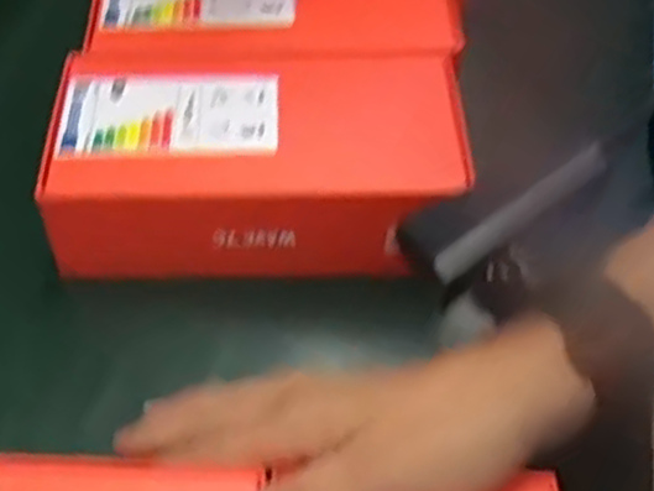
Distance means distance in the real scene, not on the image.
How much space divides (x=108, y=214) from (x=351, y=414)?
0.152 metres

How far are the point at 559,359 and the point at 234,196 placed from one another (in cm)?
15.0

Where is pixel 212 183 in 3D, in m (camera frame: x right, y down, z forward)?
(-0.048, -0.026, 0.374)

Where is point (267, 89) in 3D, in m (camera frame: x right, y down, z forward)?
(-0.027, -0.071, 0.410)

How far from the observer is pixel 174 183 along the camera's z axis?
0.372 m

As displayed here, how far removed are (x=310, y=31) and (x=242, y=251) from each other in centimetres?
12.0

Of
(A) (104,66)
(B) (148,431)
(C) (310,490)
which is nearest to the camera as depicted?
(C) (310,490)

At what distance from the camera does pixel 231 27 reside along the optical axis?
1.445 ft

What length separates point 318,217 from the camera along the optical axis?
0.388 m

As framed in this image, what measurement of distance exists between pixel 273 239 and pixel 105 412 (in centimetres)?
10.2

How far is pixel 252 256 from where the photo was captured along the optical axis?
40.2cm

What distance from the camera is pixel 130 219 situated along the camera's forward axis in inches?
14.87

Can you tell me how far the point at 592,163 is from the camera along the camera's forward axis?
0.986 ft

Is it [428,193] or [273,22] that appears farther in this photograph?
[273,22]

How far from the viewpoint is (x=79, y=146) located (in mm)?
383

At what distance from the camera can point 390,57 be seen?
0.437 meters

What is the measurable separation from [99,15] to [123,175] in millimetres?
113

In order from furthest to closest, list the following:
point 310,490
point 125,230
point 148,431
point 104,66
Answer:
point 104,66 → point 125,230 → point 148,431 → point 310,490

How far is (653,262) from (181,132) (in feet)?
0.650

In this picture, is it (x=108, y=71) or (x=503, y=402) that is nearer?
(x=503, y=402)

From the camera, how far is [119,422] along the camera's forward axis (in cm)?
35.5

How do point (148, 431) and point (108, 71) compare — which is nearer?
point (148, 431)

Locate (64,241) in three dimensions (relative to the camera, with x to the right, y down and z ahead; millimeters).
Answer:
(-114, -2, 385)
